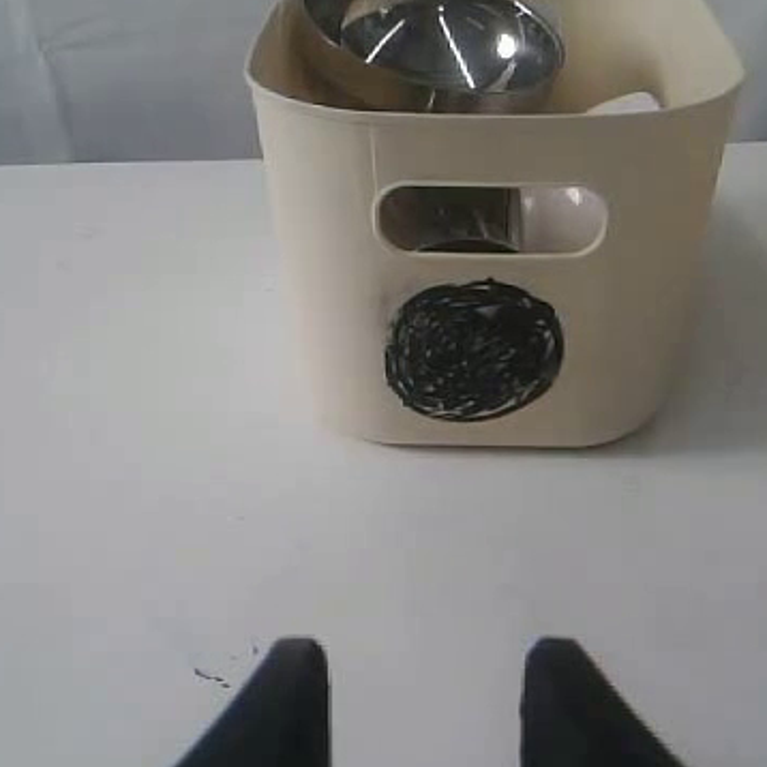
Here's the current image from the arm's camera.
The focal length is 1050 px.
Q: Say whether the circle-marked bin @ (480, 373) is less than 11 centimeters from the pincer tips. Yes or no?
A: No.
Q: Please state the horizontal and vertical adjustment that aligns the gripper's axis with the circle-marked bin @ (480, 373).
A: 2 centimeters right; 4 centimeters down.
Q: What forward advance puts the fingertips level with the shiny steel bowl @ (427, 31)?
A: 42 centimeters.
